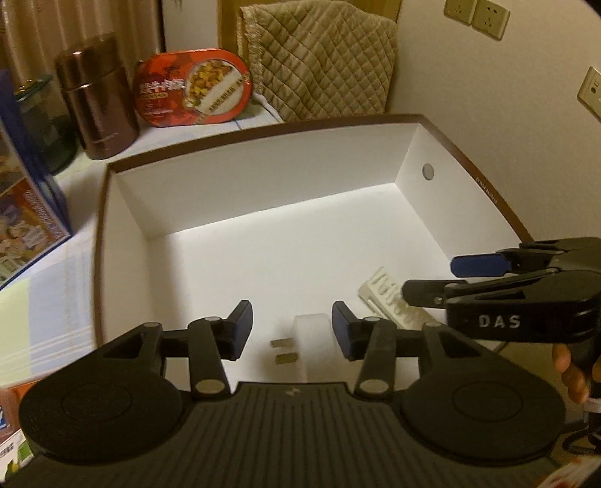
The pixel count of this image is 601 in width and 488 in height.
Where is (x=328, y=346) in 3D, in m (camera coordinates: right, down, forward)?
(0.027, 0.080, 0.197)

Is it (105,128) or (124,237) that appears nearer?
(124,237)

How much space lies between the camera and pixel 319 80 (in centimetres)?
54.8

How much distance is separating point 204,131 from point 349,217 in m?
0.27

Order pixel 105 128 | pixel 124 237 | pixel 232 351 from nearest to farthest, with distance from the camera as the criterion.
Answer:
1. pixel 232 351
2. pixel 124 237
3. pixel 105 128

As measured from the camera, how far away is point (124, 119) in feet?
1.18

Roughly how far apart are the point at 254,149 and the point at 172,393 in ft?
0.75

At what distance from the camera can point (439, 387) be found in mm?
54

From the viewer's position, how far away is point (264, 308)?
0.26m

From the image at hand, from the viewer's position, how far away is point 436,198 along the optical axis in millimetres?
305

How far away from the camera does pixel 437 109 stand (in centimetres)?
62.6

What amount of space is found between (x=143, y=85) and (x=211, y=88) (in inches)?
4.72

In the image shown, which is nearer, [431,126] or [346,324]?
[346,324]

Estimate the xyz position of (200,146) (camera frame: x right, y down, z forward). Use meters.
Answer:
(-0.080, -0.080, 0.226)

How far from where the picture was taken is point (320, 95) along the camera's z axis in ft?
1.91

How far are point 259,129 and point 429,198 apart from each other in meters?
0.22

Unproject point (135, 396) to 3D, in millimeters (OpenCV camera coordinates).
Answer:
(-37, 37, 50)

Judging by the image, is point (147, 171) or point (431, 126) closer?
point (147, 171)

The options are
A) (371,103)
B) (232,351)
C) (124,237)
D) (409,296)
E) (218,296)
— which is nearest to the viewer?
(232,351)

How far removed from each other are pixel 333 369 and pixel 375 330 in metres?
0.11

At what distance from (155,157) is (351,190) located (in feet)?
0.79

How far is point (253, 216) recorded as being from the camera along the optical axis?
0.32 meters

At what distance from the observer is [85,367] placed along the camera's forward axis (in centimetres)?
5.6
